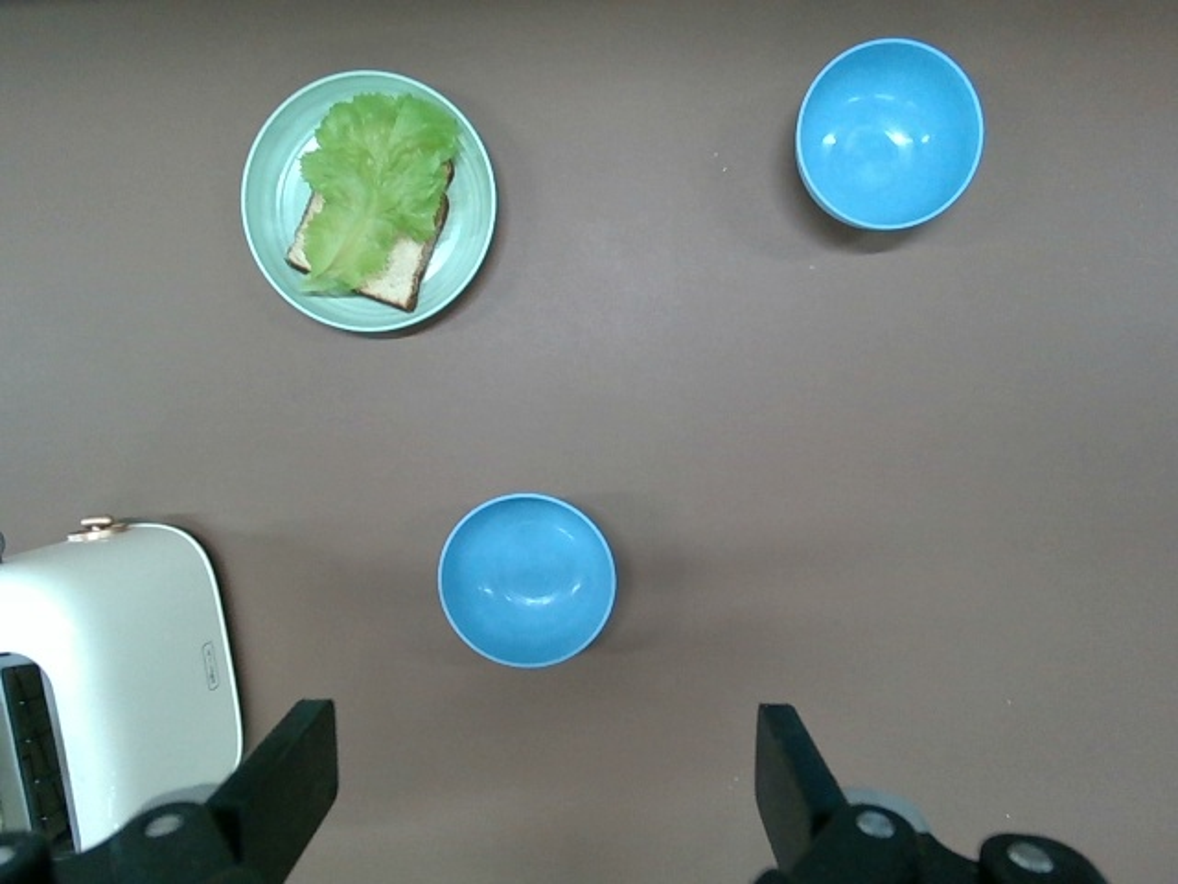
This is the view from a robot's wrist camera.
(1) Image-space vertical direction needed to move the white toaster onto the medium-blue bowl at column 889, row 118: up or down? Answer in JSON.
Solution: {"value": "up"}
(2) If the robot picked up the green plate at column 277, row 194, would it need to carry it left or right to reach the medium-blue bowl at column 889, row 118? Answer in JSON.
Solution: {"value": "right"}
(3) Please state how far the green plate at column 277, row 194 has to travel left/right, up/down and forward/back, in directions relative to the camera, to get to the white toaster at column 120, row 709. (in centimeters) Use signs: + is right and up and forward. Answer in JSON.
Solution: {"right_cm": -5.8, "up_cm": -37.1, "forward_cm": -10.0}
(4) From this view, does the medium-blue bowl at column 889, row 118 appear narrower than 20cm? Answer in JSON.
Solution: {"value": true}
